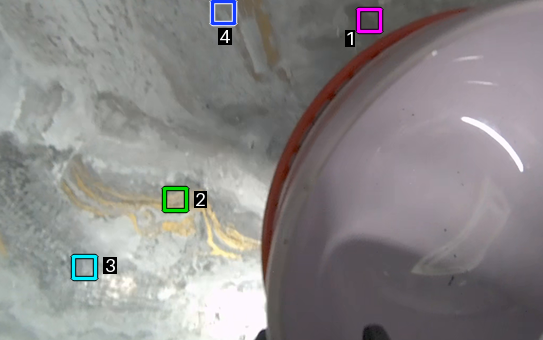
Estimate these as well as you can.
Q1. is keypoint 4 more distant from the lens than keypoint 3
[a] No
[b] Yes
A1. [a] No

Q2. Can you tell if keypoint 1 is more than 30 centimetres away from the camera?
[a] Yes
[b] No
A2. [b] No

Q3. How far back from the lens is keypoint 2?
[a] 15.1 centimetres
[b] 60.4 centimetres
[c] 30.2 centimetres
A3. [a] 15.1 centimetres

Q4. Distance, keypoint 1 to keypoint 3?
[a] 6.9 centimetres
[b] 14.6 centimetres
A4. [b] 14.6 centimetres

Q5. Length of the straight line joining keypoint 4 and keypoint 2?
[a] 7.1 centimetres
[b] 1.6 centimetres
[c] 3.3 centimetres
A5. [a] 7.1 centimetres

